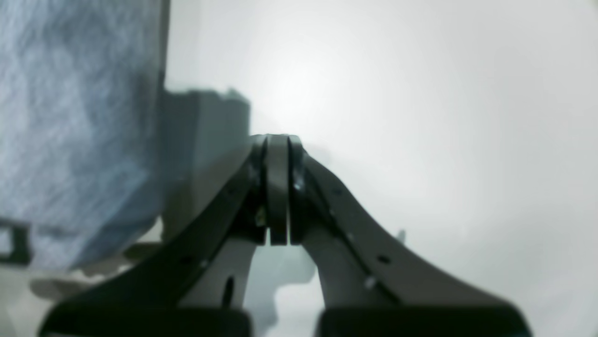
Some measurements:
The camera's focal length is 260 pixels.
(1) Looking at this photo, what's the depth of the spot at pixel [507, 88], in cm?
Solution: About 11.5 centimetres.
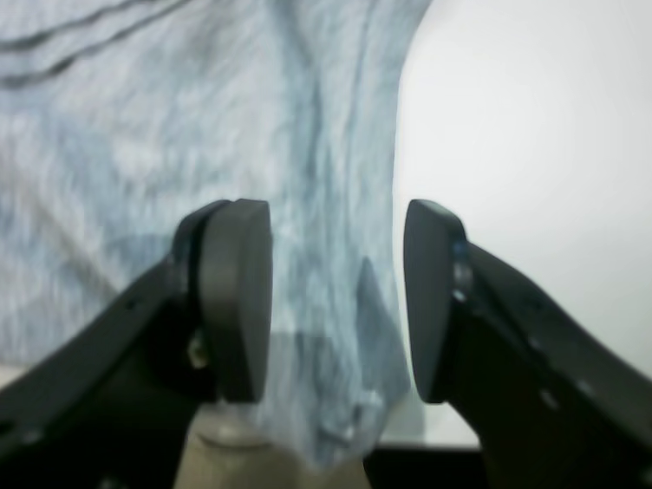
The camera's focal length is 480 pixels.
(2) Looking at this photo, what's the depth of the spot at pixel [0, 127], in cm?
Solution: About 14.7 centimetres.
